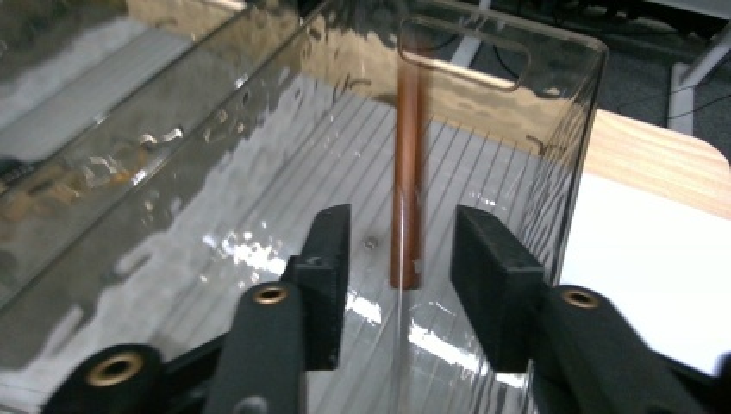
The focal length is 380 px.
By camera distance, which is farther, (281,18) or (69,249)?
(281,18)

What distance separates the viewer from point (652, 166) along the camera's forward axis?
0.266 metres

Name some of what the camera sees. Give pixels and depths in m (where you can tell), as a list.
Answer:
- bin (285, 226): 0.217 m
- brown-handled utensil (406, 183)

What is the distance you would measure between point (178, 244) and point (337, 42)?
159 millimetres

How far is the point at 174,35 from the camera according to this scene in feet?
1.040

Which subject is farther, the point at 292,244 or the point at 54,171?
the point at 292,244

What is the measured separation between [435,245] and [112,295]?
156 millimetres

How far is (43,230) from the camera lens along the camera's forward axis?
154 millimetres

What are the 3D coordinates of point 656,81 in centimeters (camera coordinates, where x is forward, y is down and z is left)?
(134.8, -45.3, -105.5)

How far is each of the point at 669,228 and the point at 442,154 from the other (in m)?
0.147

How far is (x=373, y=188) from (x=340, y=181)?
2.1 cm

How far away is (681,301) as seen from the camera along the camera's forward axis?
20.4 cm

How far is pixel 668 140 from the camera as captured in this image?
0.281m

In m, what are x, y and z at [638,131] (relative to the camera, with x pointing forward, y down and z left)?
(0.285, -0.057, -0.210)

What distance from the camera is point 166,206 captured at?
16.1cm

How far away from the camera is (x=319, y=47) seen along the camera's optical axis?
9.00 inches

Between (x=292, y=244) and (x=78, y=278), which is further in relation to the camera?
(x=292, y=244)

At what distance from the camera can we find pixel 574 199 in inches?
5.56
